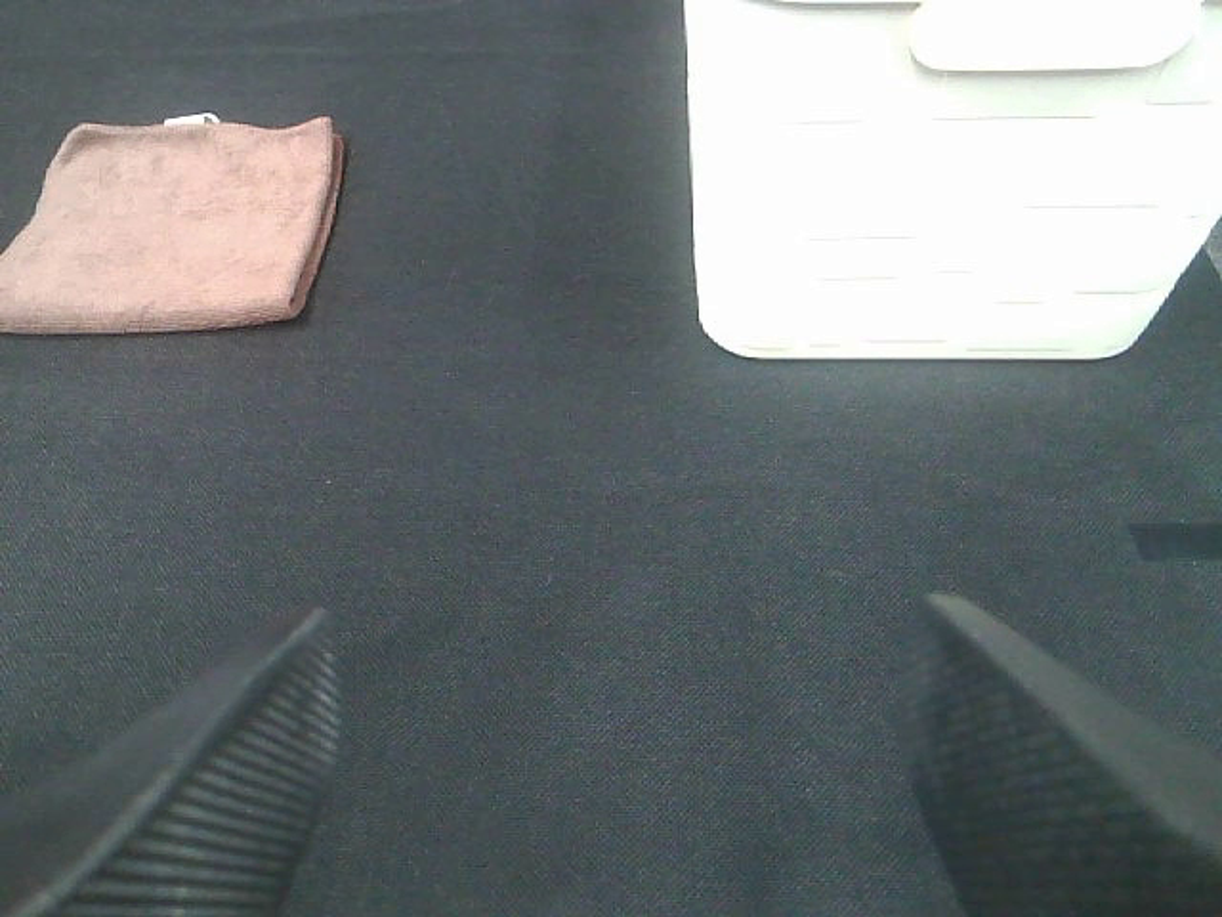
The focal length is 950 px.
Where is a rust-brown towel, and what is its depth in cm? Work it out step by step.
Location: (193, 228)
Endpoints: (23, 230), (330, 223)
Span in pixels = √((330 - 23)² + (230 - 223)²) = 307 px
True span ≈ 17.2 cm
Depth = focal length × true span / span in pixels = 950 × 17.2 / 307 = 53.2 cm
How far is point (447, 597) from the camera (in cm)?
40.2
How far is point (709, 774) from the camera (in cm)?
35.4
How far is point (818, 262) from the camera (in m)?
0.42
